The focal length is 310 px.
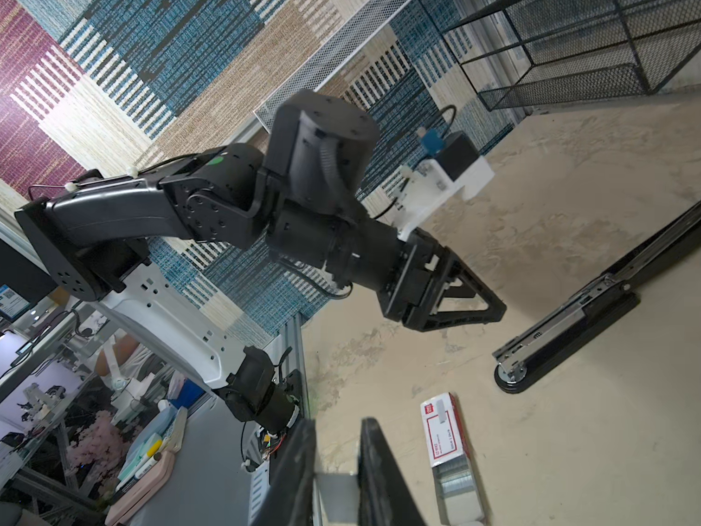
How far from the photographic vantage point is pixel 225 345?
0.46m

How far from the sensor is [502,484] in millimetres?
288

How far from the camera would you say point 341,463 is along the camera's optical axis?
16.38 inches

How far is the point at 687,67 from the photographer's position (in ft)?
1.51

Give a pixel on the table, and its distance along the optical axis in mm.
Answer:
[566,431], 284 mm

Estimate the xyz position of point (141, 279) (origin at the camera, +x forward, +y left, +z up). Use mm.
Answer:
(393, 270, -20)

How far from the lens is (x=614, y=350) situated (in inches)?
11.87

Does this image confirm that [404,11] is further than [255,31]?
Yes

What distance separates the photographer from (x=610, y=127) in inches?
20.26

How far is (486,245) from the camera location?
0.52 m

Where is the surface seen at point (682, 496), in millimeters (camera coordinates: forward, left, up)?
(219, -220, -145)

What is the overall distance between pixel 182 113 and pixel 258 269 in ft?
1.18

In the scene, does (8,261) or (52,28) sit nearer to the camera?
(52,28)

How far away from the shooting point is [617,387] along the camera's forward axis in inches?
11.06

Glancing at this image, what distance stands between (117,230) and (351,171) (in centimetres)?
23.8

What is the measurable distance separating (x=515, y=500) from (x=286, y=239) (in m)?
0.28

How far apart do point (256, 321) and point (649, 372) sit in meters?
0.75

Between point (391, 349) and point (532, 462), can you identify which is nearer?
point (532, 462)
